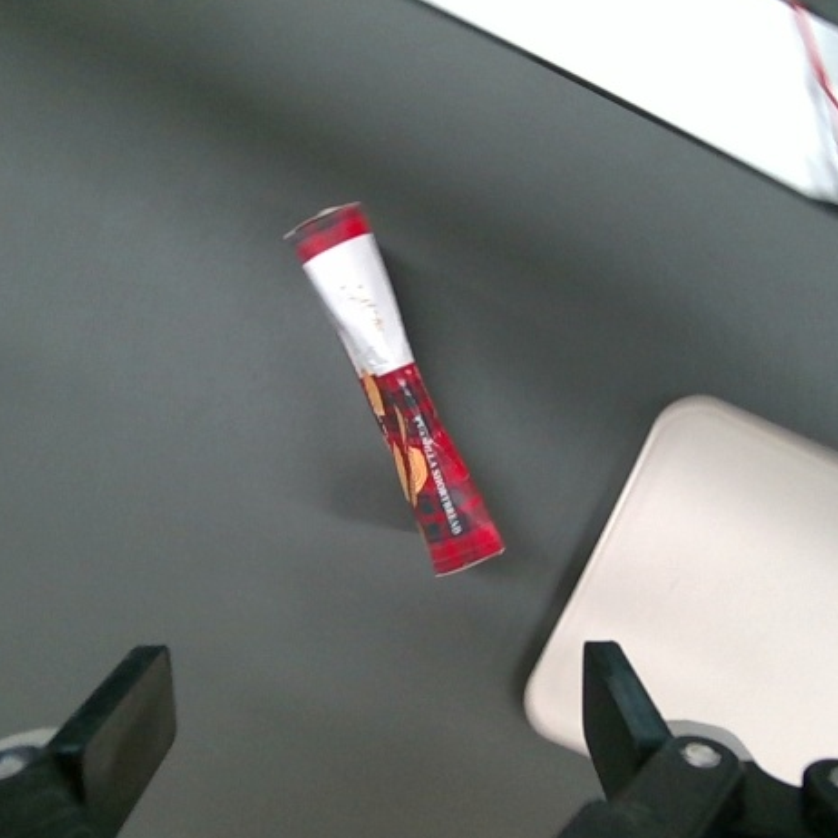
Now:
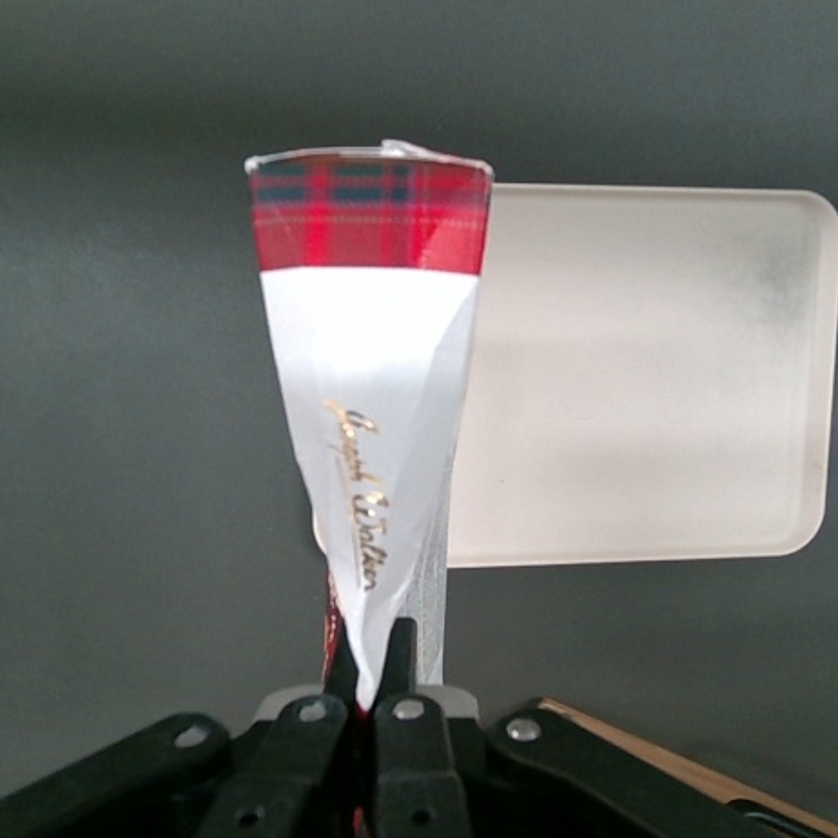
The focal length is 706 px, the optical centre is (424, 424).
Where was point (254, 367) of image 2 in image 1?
[544, 521]
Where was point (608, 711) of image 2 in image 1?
out of view
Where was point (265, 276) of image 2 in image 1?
moved
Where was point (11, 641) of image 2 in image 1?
[214, 660]
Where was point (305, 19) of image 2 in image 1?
[733, 250]
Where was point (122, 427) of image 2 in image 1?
[406, 521]
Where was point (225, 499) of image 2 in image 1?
[461, 622]
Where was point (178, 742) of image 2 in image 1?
on the gripper
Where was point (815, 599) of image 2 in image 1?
out of view
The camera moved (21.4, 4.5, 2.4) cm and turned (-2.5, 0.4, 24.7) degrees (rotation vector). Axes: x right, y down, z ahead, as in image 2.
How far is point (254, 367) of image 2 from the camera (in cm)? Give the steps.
Same point in image 1: (544, 521)
Lens distortion: small
Corrected for the turn = (544, 521) rotated by (2.5, -0.4, -24.7) degrees = (562, 433)
Shift in x = 562 - 254 = 308 px
Pixels from centre = 562 - 424 = 138 px
Depth = (focal length · move right - pixels from centre · move ahead) / shift = (706 · 21.4 - 138 · 2.4) / 308 = (15108.4 - 331.2) / 308 = 14777.2 / 308 = 48.0 cm
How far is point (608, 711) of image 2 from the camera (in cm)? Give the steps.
Same point in image 1: out of view, so can't triangulate
Estimated depth ≈ 53.6 cm
